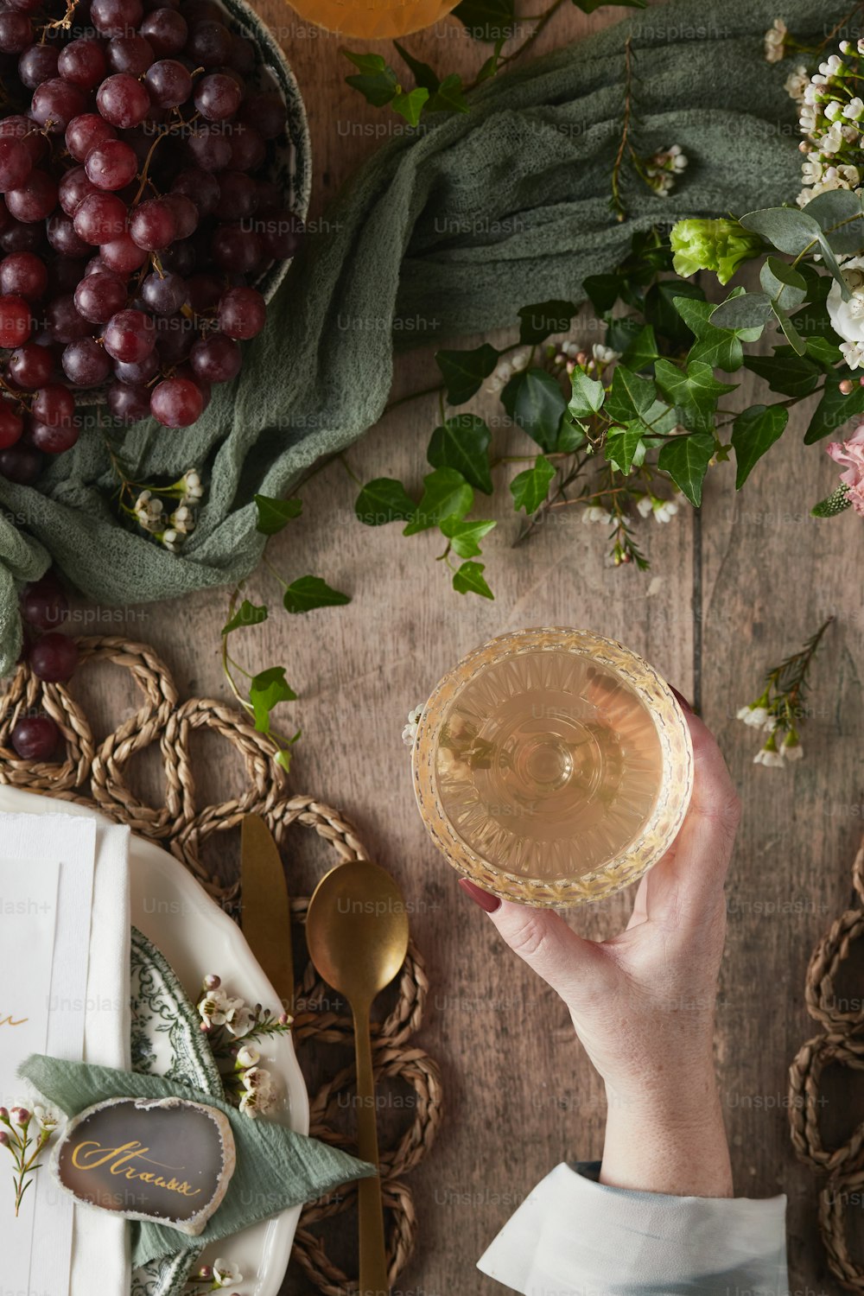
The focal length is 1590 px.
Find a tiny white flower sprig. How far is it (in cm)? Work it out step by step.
Location: (783, 705)
Edges: (765, 764), (829, 617)
Apparent size = √((829 - 765)² + (764 - 617)²) = 160 px
Actual size ≈ 6.7 cm
Distance from the camera = focal length × actual size / apparent size = 1590 × 6.7 / 160 = 66.6 cm
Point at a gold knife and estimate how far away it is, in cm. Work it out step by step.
Location: (266, 905)
Edges: (250, 814), (287, 1011)
Apparent size = √((287 - 250)² + (1011 - 814)²) = 200 px
Actual size ≈ 8.1 cm
Distance from the camera = focal length × actual size / apparent size = 1590 × 8.1 / 200 = 64.4 cm
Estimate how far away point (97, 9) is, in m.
0.559
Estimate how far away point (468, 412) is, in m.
0.666
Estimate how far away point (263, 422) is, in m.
0.632
